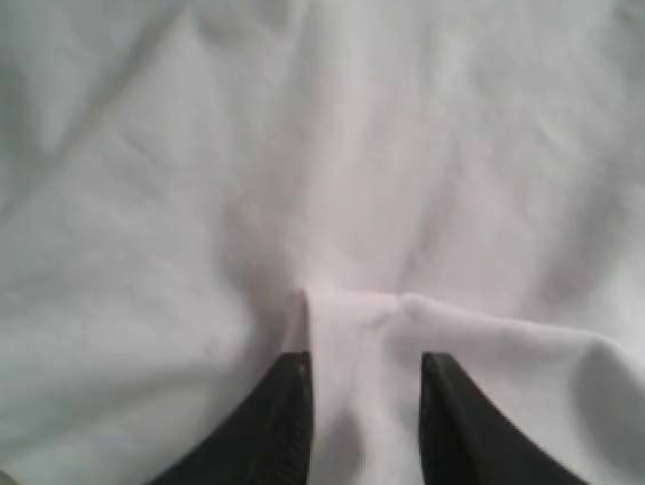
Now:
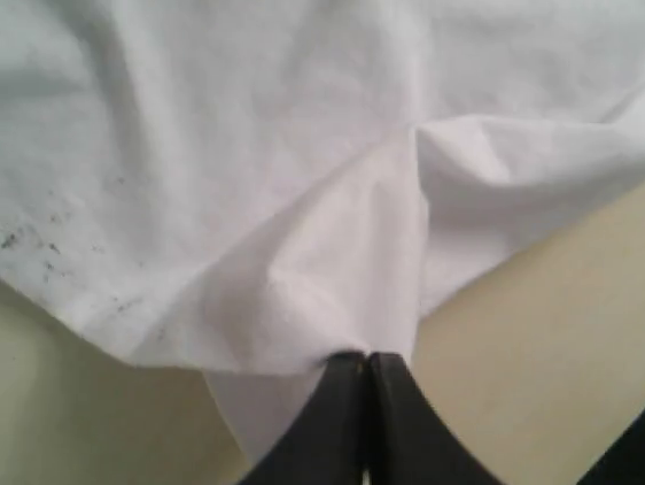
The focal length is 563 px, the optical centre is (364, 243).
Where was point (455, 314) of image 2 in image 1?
out of view
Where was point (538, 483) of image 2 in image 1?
out of view
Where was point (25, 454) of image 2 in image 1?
out of view
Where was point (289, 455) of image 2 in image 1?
on the gripper
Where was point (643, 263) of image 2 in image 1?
out of view
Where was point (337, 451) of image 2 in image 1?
on the gripper
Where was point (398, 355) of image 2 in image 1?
on the gripper
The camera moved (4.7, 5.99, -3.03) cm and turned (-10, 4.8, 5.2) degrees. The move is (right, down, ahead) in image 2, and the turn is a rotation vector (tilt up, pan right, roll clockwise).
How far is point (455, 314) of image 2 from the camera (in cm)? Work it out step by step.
Same point in image 1: out of view, so can't triangulate
Estimated depth: about 23.7 cm
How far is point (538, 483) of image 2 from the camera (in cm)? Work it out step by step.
Same point in image 1: out of view, so can't triangulate
Estimated depth: about 28.0 cm
